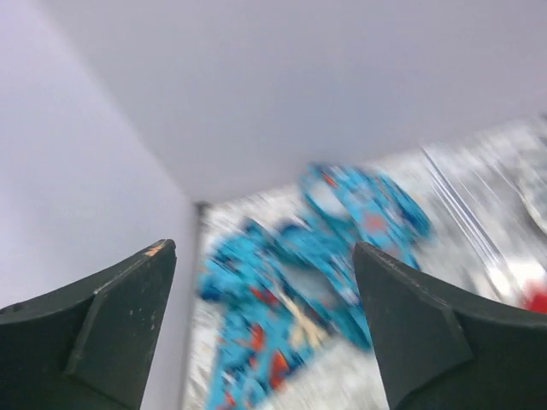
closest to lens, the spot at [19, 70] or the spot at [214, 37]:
the spot at [19, 70]
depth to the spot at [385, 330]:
112 mm
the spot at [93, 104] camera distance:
475 mm
